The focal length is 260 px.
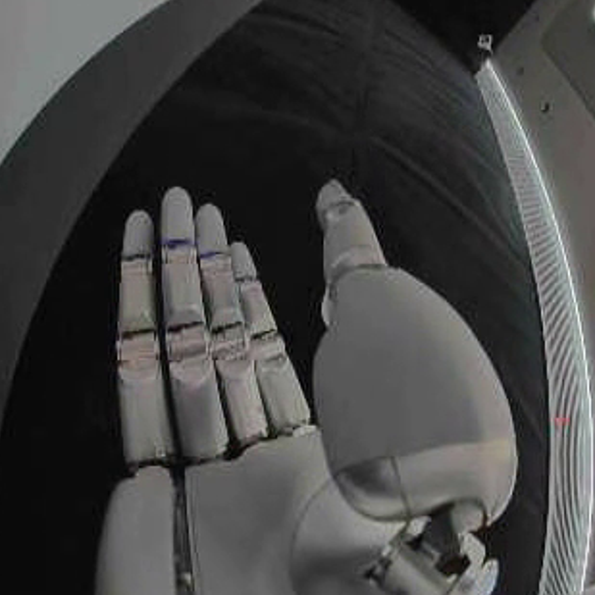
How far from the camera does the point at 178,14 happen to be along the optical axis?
24.8 cm

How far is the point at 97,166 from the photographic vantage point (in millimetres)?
244

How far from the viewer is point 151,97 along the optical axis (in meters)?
0.294

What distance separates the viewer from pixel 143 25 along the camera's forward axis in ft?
0.660

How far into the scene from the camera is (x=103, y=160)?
25.0 centimetres

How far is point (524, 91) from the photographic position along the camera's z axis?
144.9 centimetres

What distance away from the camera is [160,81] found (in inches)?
11.76

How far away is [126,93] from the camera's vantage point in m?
0.237

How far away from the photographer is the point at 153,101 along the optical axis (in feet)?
0.996
